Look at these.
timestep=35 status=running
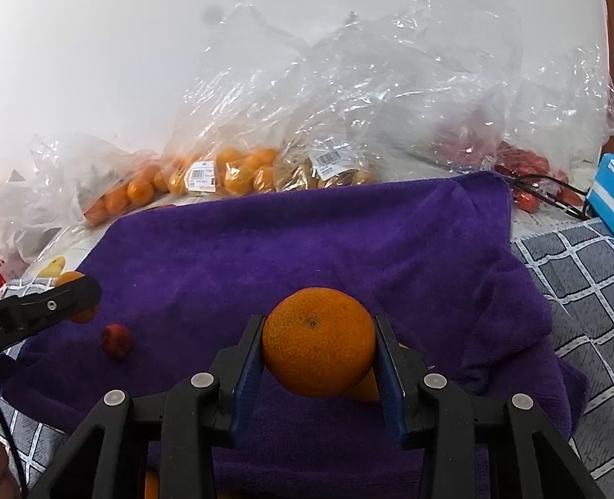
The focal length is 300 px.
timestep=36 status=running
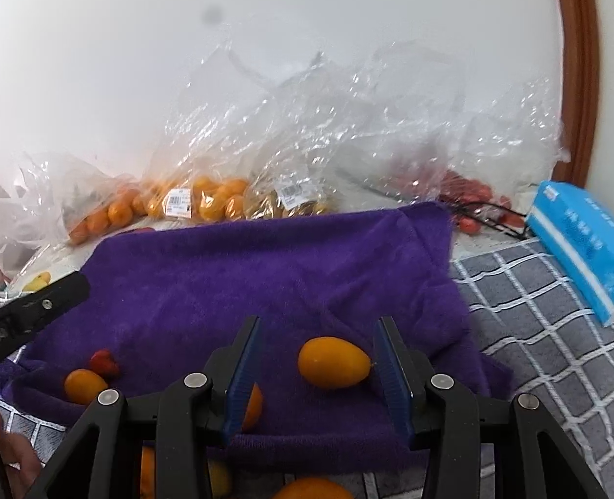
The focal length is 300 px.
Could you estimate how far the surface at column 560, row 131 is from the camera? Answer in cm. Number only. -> 36.4
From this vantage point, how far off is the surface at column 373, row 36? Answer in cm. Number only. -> 33.4
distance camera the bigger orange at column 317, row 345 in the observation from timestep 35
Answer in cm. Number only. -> 9.2
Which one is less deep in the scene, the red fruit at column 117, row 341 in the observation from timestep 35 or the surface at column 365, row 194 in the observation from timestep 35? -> red fruit at column 117, row 341 in the observation from timestep 35
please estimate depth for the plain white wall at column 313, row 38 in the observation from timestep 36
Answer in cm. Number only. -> 34.0
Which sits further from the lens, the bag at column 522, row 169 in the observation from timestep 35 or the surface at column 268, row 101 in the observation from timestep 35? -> surface at column 268, row 101 in the observation from timestep 35
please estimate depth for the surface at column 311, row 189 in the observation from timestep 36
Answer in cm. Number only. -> 33.4
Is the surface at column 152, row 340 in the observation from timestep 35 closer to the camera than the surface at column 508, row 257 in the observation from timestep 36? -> Yes.
